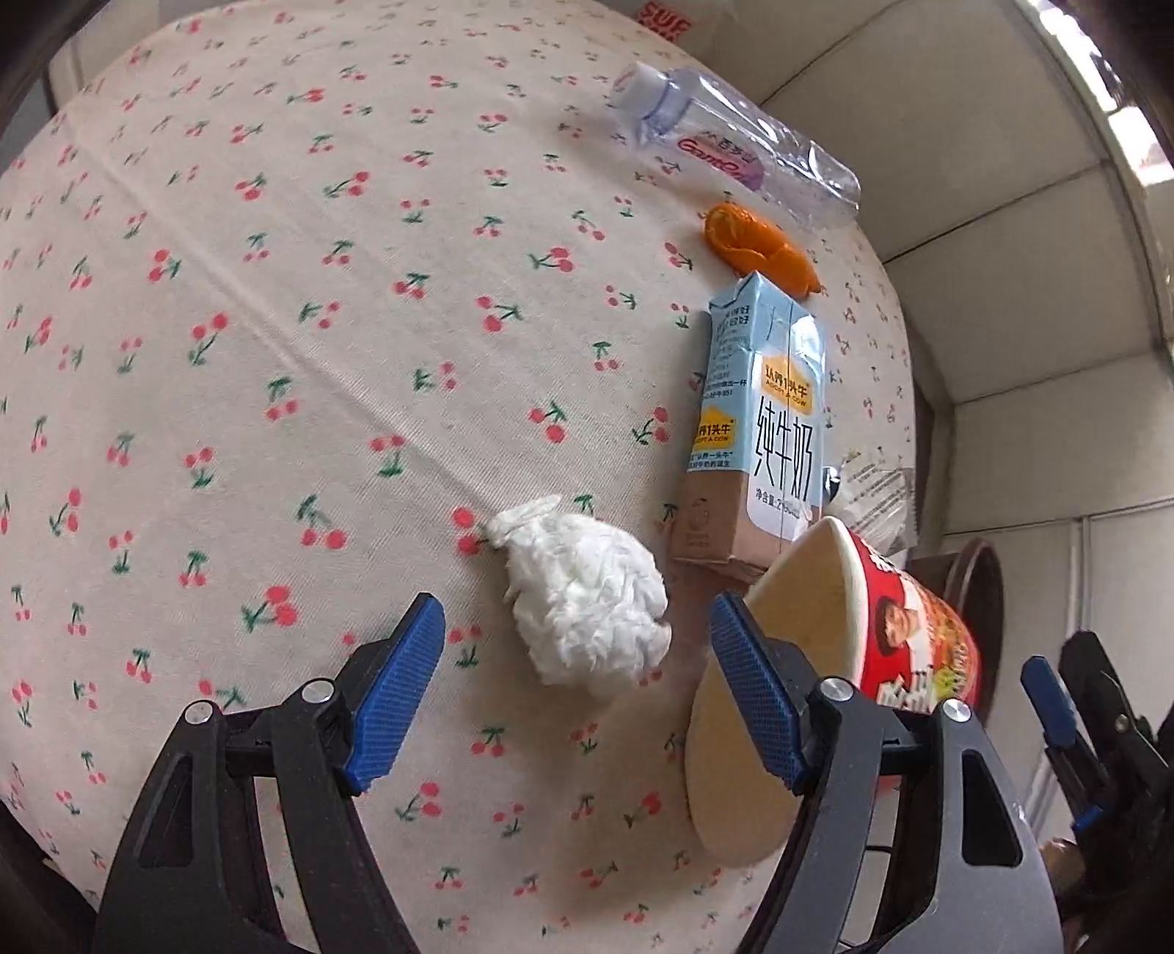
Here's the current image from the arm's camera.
The width across the white tissue works out to 4.3 cm.
The plastic bottle and the white tissue differ in depth, and the closer of them is the white tissue.
